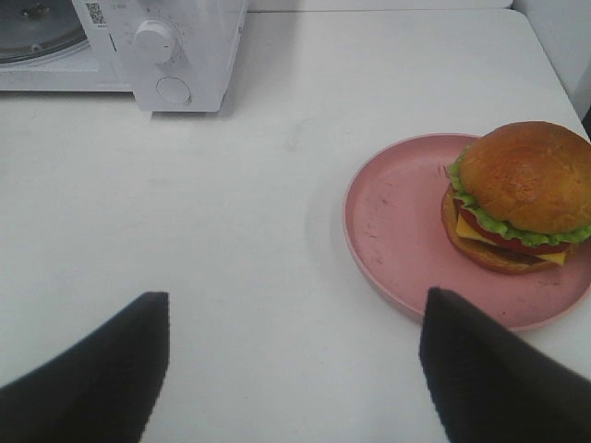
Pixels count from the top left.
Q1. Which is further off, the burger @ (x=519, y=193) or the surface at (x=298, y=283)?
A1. the surface at (x=298, y=283)

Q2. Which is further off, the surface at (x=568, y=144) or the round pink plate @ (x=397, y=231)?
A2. the round pink plate @ (x=397, y=231)

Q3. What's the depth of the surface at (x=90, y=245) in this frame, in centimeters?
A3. 42.7 centimeters

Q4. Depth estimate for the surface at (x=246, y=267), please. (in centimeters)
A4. 40.5 centimeters

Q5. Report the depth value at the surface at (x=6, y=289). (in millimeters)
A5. 400 millimeters

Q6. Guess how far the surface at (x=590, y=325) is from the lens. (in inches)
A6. 14.1 inches

